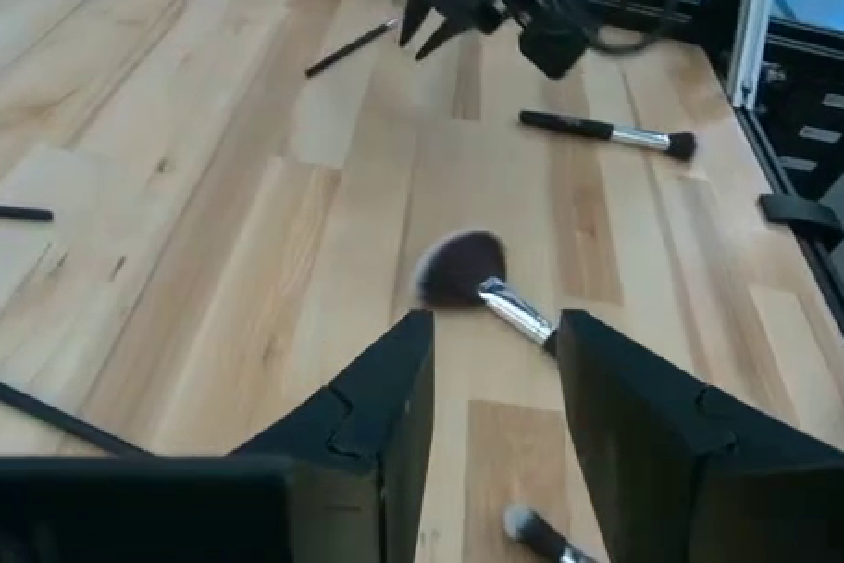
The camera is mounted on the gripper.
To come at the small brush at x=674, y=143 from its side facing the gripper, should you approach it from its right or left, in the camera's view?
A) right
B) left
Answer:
B
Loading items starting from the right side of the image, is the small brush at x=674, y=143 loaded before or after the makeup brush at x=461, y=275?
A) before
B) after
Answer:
A
